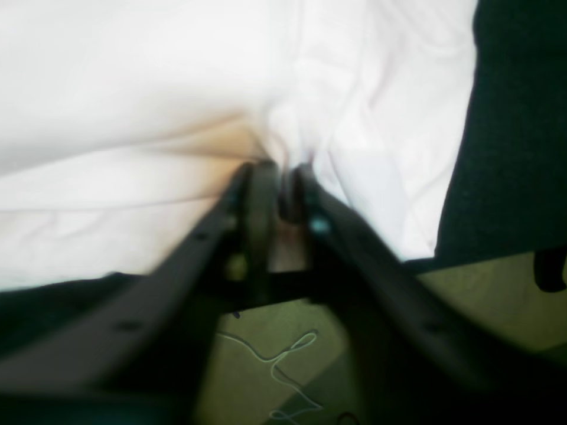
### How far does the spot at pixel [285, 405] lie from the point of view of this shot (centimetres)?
117.3cm

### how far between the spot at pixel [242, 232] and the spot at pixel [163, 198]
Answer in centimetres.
4.8cm

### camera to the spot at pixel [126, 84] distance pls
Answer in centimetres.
10.4cm

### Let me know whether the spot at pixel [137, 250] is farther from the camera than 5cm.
Yes

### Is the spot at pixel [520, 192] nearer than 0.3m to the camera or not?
Yes

